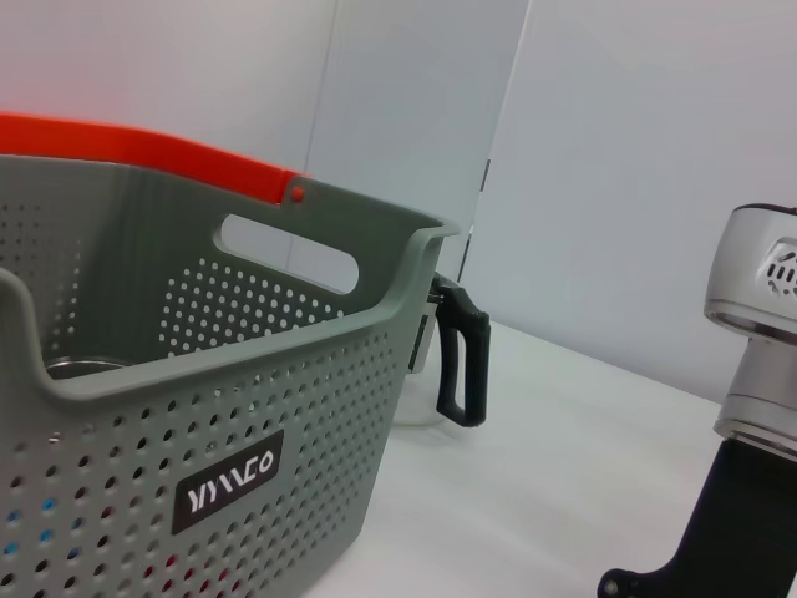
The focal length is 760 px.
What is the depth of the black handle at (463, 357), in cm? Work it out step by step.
Physical span ~ 11.1 cm
Opposite edges: (460, 287), (466, 426)
Span in pixels = sqrt((466 - 460)**2 + (426 - 287)**2) = 139 px
Distance from the camera = focal length * physical span / span in pixels = 760 * 11.1 / 139 = 60.7 cm
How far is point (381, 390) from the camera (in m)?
0.39
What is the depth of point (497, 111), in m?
0.99
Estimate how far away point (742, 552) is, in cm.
32.5
